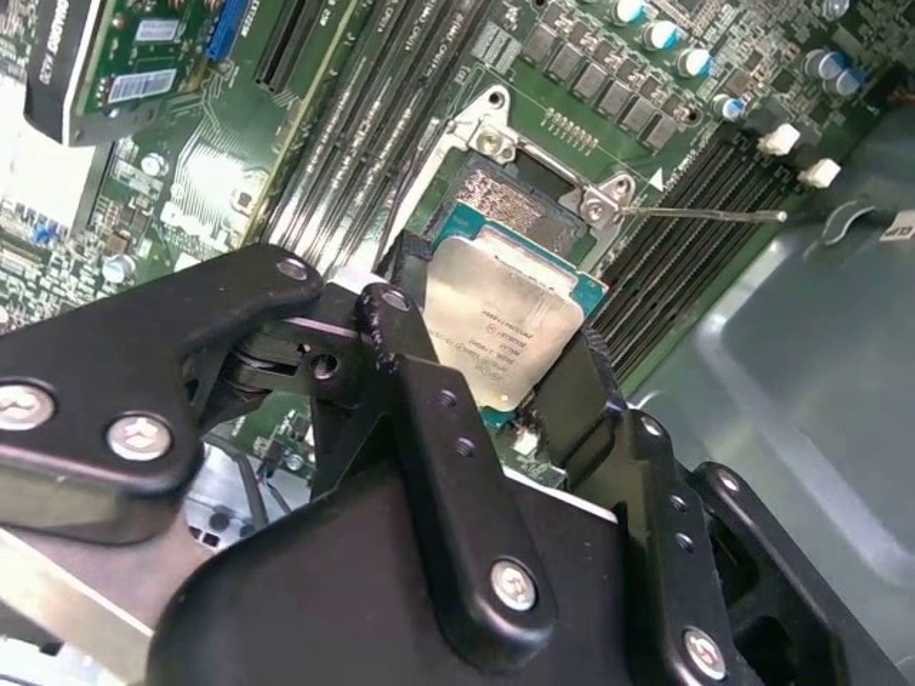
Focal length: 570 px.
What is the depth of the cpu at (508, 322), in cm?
15.2
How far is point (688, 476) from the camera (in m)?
0.116
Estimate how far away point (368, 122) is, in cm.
19.6
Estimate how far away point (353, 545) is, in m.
0.067
